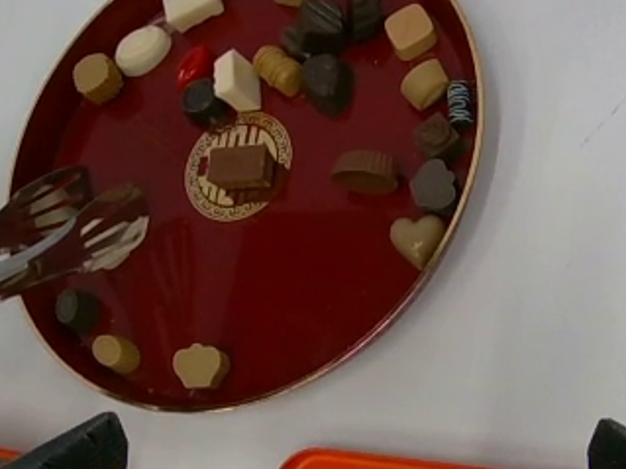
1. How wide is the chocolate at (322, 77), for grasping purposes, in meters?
about 0.027 meters
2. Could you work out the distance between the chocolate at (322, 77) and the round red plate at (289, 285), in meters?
about 0.117 meters
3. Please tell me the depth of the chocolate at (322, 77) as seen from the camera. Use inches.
about 16.7 inches
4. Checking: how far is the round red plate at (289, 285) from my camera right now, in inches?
about 16.4 inches
